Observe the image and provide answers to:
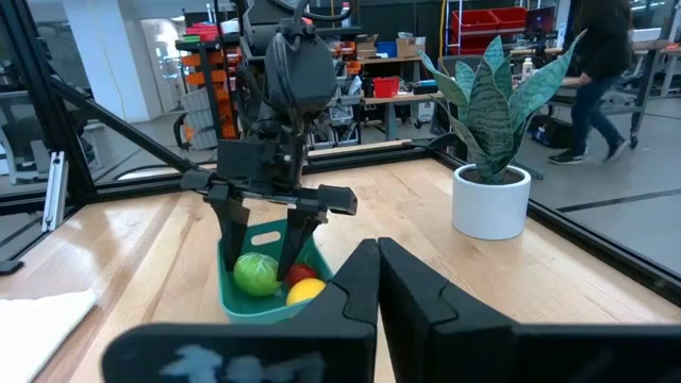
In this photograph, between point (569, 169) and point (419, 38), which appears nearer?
point (569, 169)

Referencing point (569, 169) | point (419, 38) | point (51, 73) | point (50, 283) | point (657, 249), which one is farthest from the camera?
point (419, 38)

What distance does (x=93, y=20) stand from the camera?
13.818ft

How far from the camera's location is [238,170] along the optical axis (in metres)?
0.31

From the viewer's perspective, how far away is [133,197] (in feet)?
2.21

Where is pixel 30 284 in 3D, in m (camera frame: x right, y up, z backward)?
(-0.384, -0.113, -0.421)

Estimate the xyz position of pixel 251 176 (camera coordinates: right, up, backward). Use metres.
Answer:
(-0.081, 0.015, -0.305)

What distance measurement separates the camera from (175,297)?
38.1 centimetres

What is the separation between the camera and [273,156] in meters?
0.30

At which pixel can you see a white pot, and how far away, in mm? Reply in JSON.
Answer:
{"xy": [490, 211], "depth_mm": 427}

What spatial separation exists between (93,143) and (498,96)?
13.609 ft

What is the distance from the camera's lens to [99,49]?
14.147 ft

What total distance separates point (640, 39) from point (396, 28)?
208.9 cm

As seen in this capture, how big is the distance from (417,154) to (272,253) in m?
0.48

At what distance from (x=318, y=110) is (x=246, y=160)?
0.254ft

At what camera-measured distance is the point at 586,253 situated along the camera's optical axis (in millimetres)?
396

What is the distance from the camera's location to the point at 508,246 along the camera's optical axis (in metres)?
0.42

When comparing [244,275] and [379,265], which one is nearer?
[379,265]
